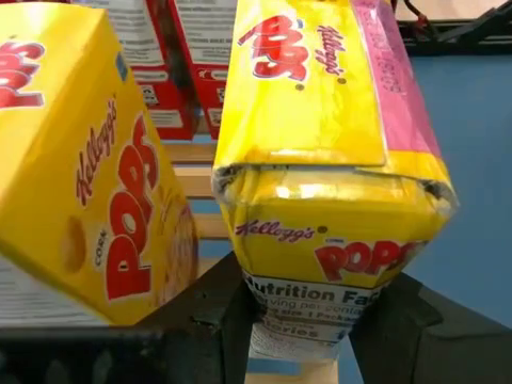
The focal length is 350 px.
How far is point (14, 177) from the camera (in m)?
0.060
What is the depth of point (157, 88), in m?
0.188
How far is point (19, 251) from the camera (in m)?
0.060
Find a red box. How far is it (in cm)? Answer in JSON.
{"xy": [204, 17], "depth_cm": 15.3}
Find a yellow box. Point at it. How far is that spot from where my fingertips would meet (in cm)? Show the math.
Where the fingertips would meet: at (297, 255), depth ≈ 11.0 cm
Yellow box: at (332, 186), depth ≈ 5.4 cm
Forward = object depth - fingertip depth = 5.4 - 11.0 = -5.6 cm
Right of the fingertips ≈ 0.0 cm
Down from the fingertips ≈ -2.0 cm
Distance = √(forward² + right² + down²) = √((-5.6)² + 0.0² + (-2.0)²) = 5.9 cm
